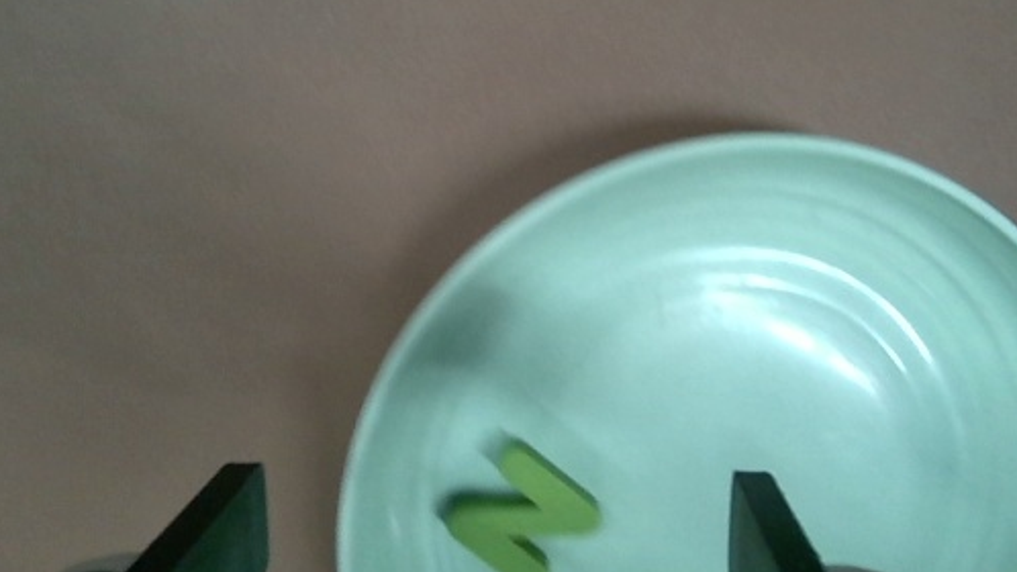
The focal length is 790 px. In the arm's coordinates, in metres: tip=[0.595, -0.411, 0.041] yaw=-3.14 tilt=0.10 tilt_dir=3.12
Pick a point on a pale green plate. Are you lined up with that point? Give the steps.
Pale green plate: pixel (870, 323)
Spot straight below the gripper: (494, 437)
Error right in the image ≈ 0.100 m
Error up in the image ≈ 0.026 m
Image right, in the arm's axes = (cos(yaw), sin(yaw)) = (cos(-3.14), sin(-3.14)) = (-1.000, -0.002)
Image up, in the arm's axes = (-sin(yaw), cos(yaw)) = (0.002, -1.000)
Move = error right · image right + error up · image up = 0.100 · (-1.000, -0.002) + 0.026 · (0.002, -1.000) = (-0.100, -0.026) m
Goal = tip + move = (0.595, -0.411) + (-0.100, -0.026) = (0.495, -0.437) m
Distance to move = √((-0.100)² + (-0.026)²) = 0.103 m
Lined up (within 0.02 m)? 0.103 ≥ 0.02, so no
